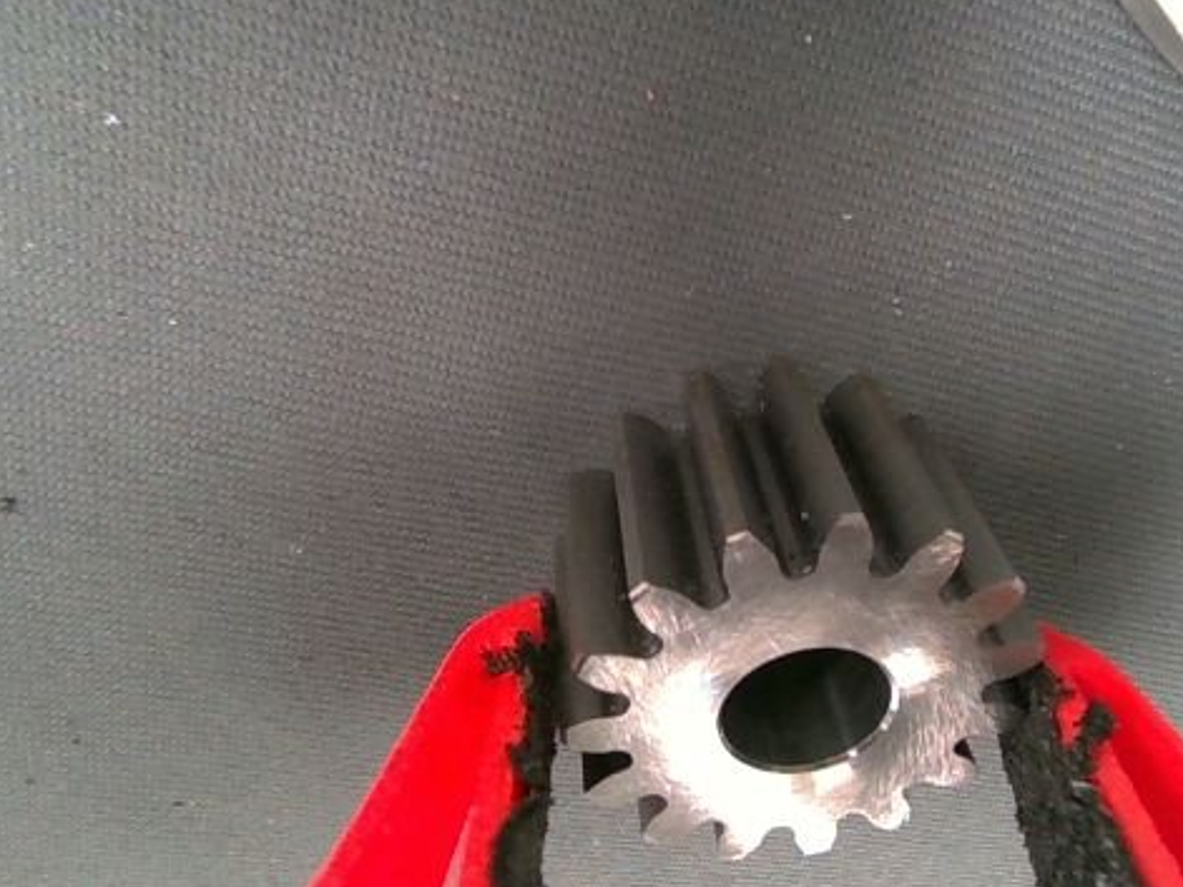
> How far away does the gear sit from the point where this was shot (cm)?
7.6
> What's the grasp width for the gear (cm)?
3.9
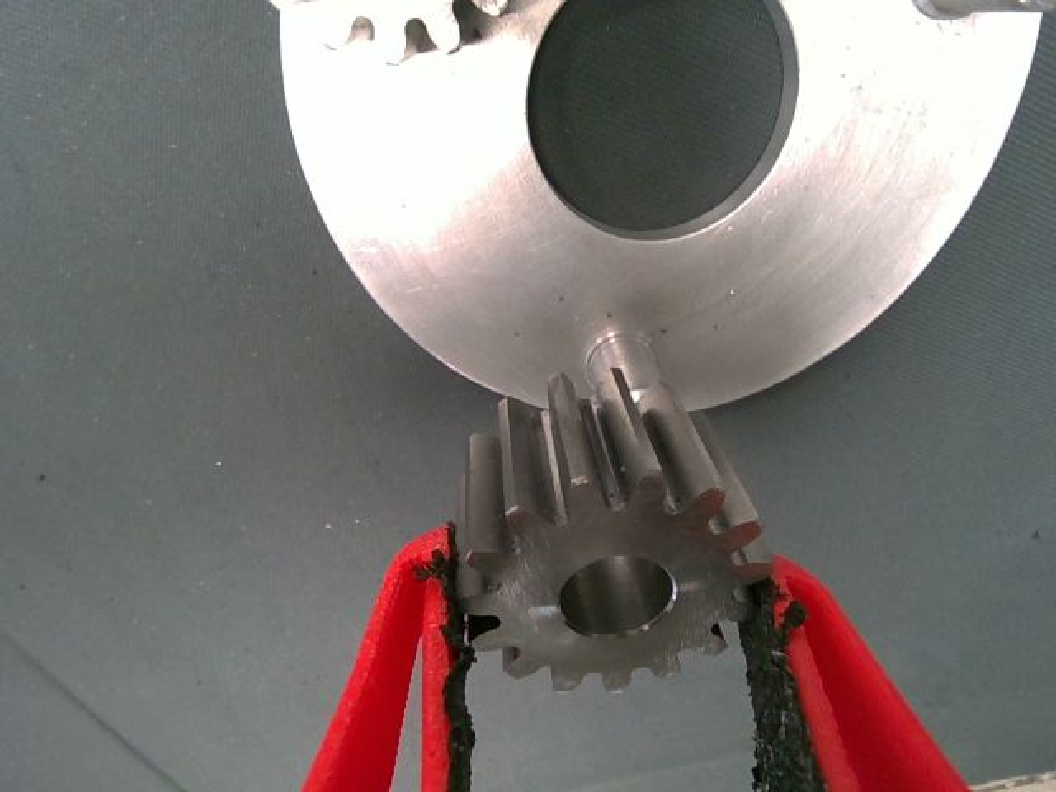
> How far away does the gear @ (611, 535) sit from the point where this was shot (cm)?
7.7
